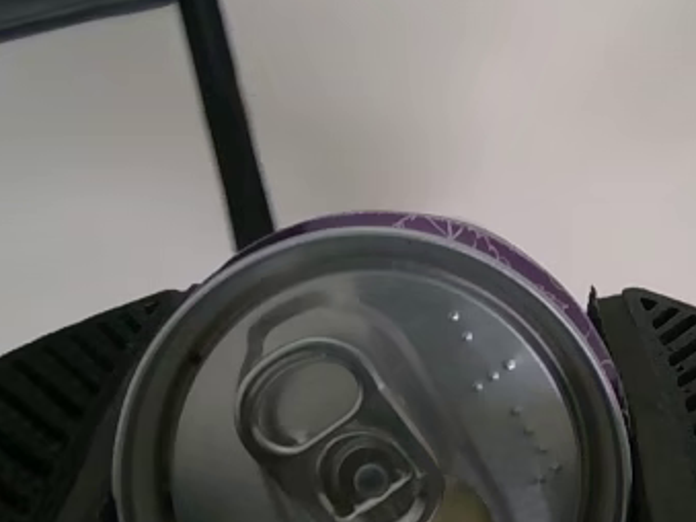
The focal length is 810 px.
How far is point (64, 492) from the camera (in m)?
0.08
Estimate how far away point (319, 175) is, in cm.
35.3
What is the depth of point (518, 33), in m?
0.37
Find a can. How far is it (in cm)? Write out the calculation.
Location: (372, 461)
Endpoints: (113, 475), (629, 475)
Apparent span = 629 - 113 = 516 px
True span ~ 5.3 cm
Depth = focal length * true span / apparent span = 810 * 5.3 / 516 = 8.3 cm
